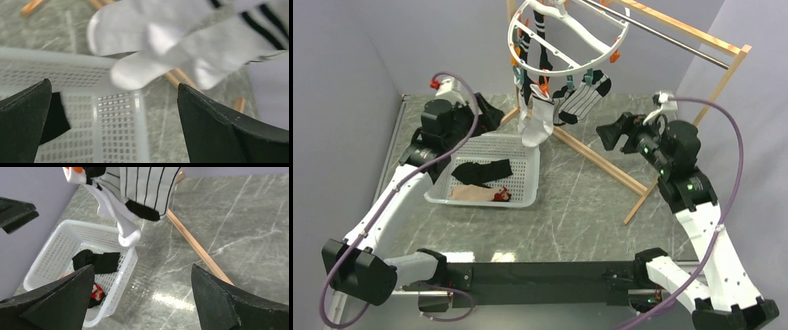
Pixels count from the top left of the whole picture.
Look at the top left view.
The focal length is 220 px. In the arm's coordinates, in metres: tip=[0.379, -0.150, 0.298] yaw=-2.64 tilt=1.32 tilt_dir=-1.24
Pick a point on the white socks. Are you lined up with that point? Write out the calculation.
White socks: pixel (157, 36)
Where the gripper would land, going straight down: (29, 124)
Gap right in the image ≈ 0.093 m
Gap up in the image ≈ 0.093 m
Image right, in the arm's axes = (cos(yaw), sin(yaw)) = (cos(-2.64), sin(-2.64)) = (-0.877, -0.481)
Image up, in the arm's axes = (-sin(yaw), cos(yaw)) = (0.481, -0.877)
Move = gap right * image right + gap up * image up = 0.093 * (-0.877, -0.481) + 0.093 * (0.481, -0.877) = (-0.037, -0.126) m
New position = tip + move = (0.379, -0.150) + (-0.037, -0.126) = (0.342, -0.276) m
Distance to move = sqrt((-0.037)^2 + (-0.126)^2) = 0.131 m
Lined up (within 0.02 m)? 0.131 >= 0.02, so no
